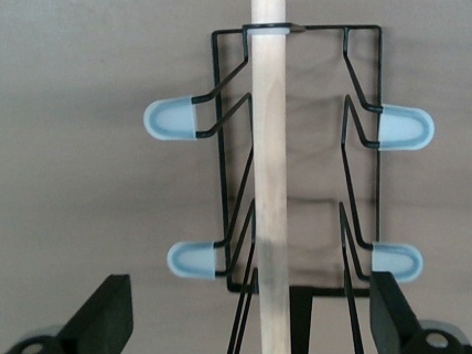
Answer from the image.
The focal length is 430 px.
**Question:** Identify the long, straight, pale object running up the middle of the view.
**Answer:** It is a wooden stick or dowel.

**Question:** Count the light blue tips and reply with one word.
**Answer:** Four

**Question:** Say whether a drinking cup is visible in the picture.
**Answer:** No, there isn't one.

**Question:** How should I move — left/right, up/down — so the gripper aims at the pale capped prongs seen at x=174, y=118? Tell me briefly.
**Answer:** Roughly 0.037 meters to the left and 0.061 meters up.

